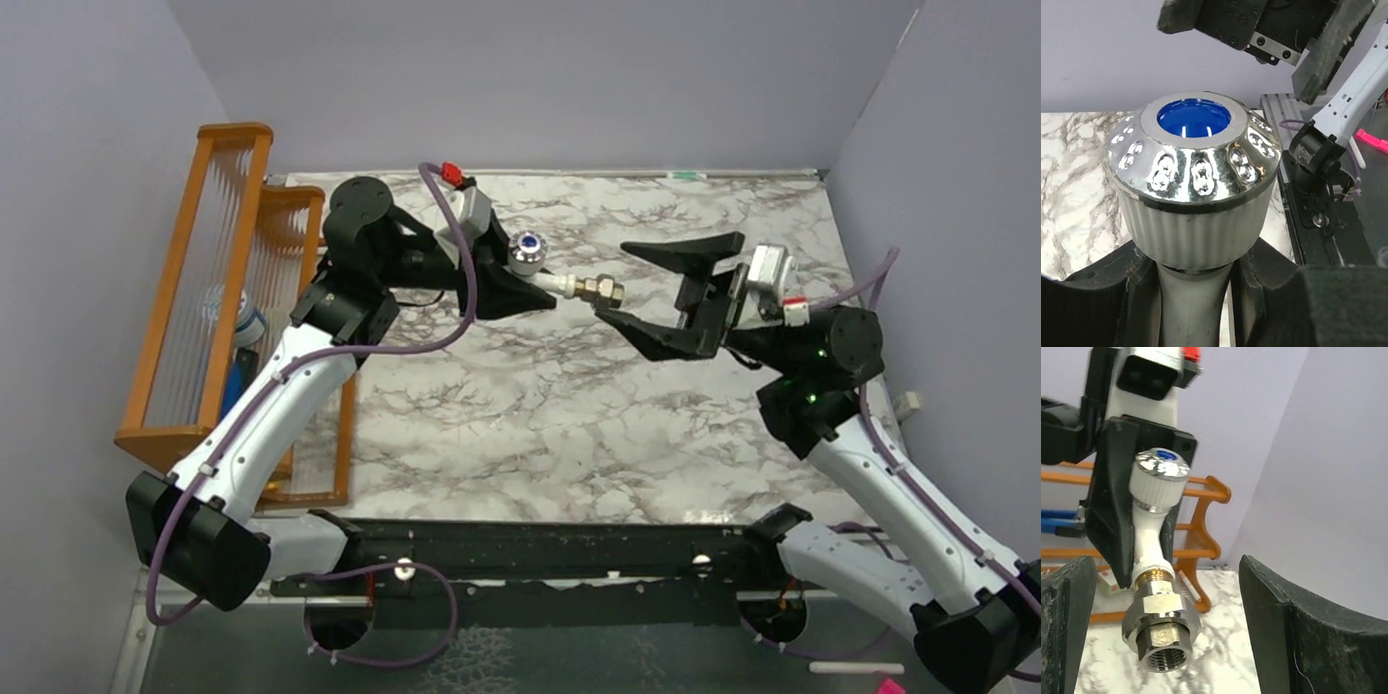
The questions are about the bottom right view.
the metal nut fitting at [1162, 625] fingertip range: 3 cm.
